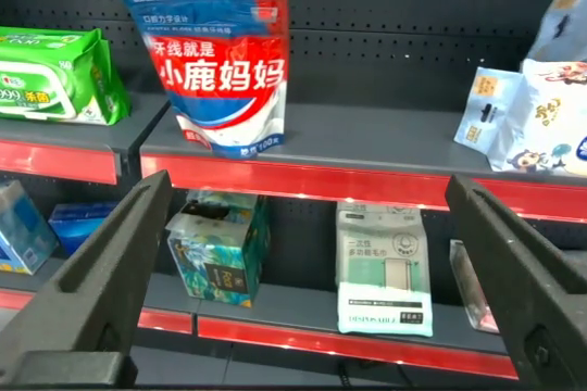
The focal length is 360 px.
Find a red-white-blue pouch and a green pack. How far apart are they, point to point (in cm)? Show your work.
Red-white-blue pouch: pixel (215, 39), depth ~ 35.3 cm
Green pack: pixel (35, 74), depth ~ 42.4 cm
Difference in the image plane ~ 23.0 cm
Depth difference = 42.4 - 35.3 = 7.1 cm
Total distance = sqrt(difference in the image plane**2 + depth difference**2) = sqrt(23.0**2 + 7.1**2) = 24.1 cm
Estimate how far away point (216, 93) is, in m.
0.380
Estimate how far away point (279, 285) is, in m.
0.759
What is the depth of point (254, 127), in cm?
40.6
